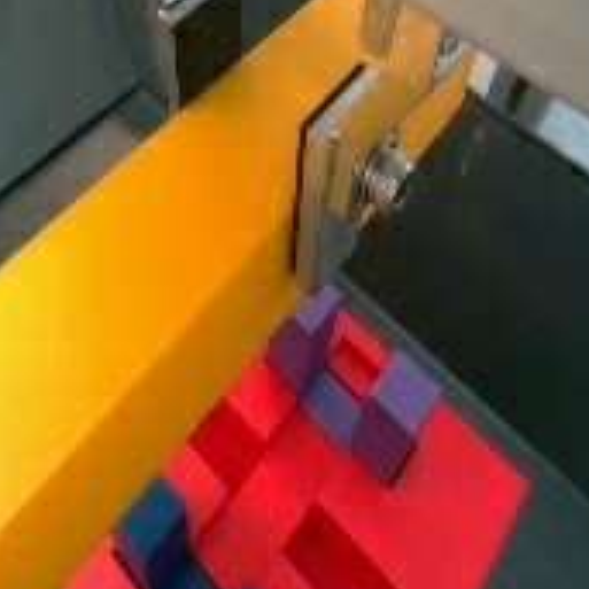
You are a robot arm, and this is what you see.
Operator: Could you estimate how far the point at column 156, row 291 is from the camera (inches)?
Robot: 4.2 inches
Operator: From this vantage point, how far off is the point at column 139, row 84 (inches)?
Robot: 21.9 inches
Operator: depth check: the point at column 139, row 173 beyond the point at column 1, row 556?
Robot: Yes
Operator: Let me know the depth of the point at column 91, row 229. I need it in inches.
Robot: 4.4 inches
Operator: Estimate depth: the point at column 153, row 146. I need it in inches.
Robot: 5.0 inches
